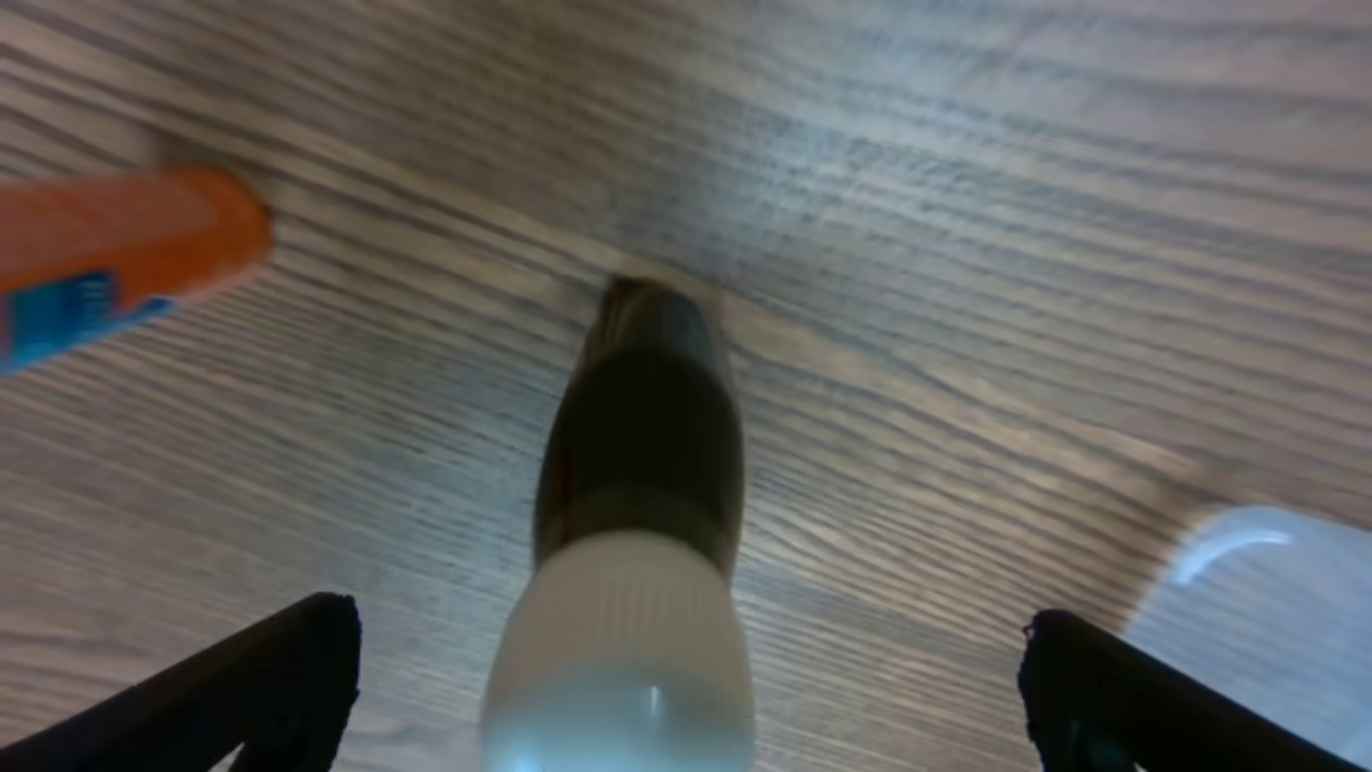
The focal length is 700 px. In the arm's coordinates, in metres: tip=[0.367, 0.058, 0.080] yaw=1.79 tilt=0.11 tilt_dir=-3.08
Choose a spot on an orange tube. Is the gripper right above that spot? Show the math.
Orange tube: at (121, 245)
Where the gripper would land: (681, 406)
Gap right in the picture ≈ -0.096 m
Gap up in the picture ≈ 0.046 m
Picture right, in the arm's axes = (cos(yaw), sin(yaw)) = (cos(1.79), sin(1.79)) = (-0.217, 0.976)
Picture up, in the arm's axes = (-sin(yaw), cos(yaw)) = (-0.976, -0.217)
Move = gap right * picture right + gap up * picture up = -0.096 * (-0.217, 0.976) + 0.046 * (-0.976, -0.217) = (-0.024, -0.104) m
New position = tip + move = (0.367, 0.058) + (-0.024, -0.104) = (0.343, -0.046) m
Length of the move = sqrt((-0.024)^2 + (-0.104)^2) = 0.107 m
Lined up (within 0.02 m)? 0.107 >= 0.02, so no
